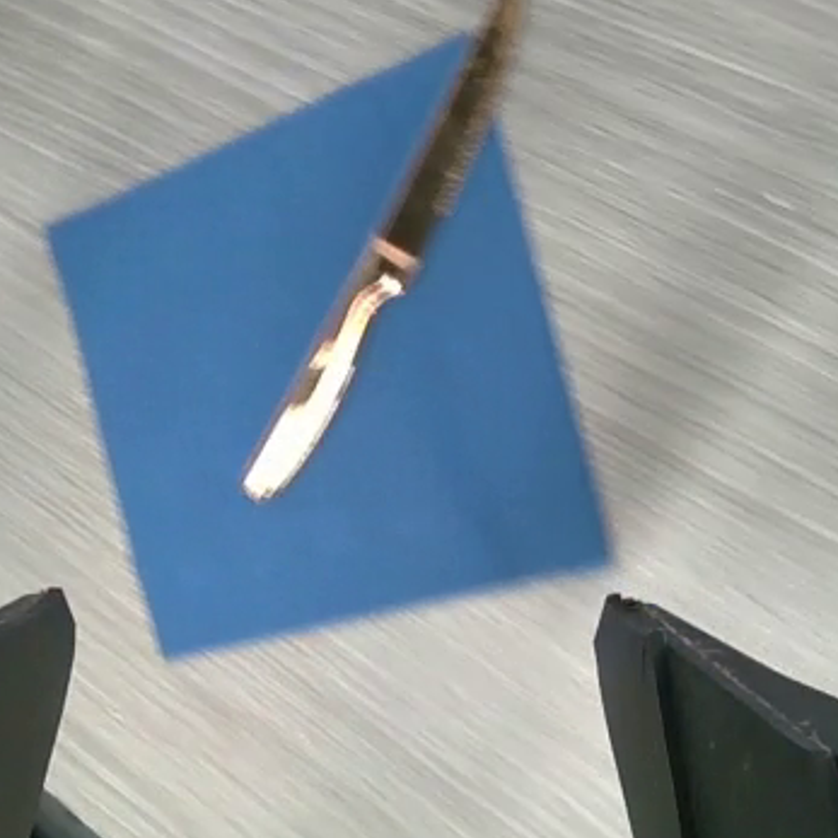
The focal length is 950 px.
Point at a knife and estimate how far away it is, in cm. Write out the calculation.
Location: (382, 276)
Edge pixels: (264, 499), (523, 8)
Size in the image = sqrt((523 - 264)**2 + (499 - 8)**2) = 555 px
Physical size ~ 20.7 cm
Distance from the camera = focal length * physical size / size in the image = 950 * 20.7 / 555 = 35.4 cm
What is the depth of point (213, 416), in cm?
39.7
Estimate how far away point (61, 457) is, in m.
0.429
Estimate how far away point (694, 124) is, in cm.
31.7
